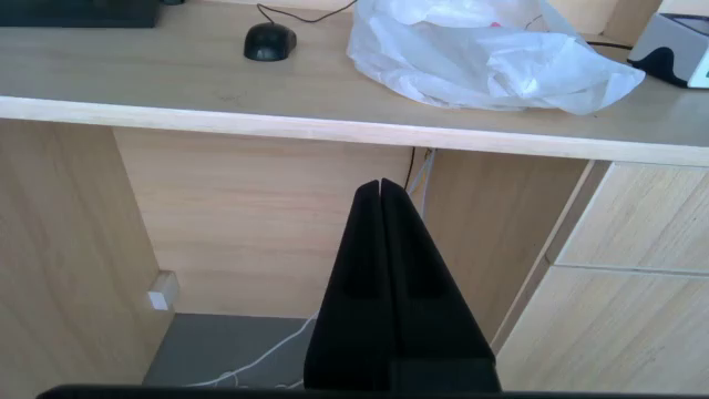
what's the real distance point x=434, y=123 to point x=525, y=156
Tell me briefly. Around 205mm.
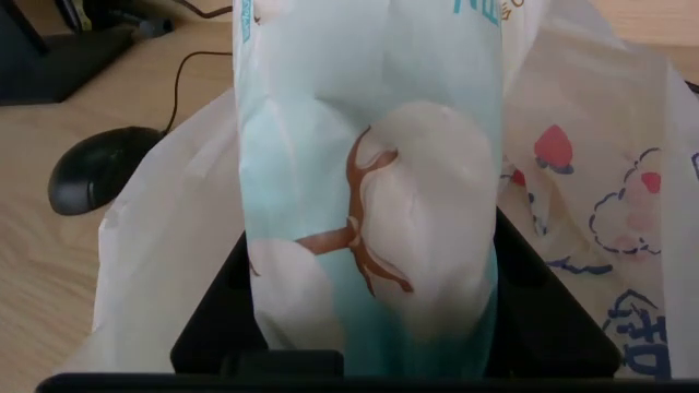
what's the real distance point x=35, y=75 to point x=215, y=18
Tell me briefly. Around 241mm.
